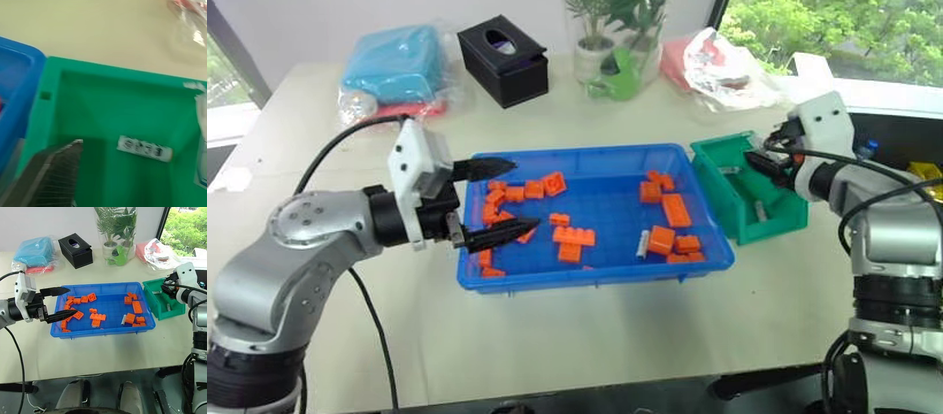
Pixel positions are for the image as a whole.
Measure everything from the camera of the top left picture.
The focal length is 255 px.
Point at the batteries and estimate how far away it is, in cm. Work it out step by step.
Location: (145, 149)
Edges: (117, 141), (171, 156)
Apparent size = √((171 - 117)² + (156 - 141)²) = 56 px
Physical size ≈ 5.0 cm
Distance = focal length × physical size / apparent size = 255 × 5.0 / 56 = 22.8 cm
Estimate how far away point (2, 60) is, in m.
0.183
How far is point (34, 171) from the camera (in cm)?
6.7
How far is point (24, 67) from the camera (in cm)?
18.5
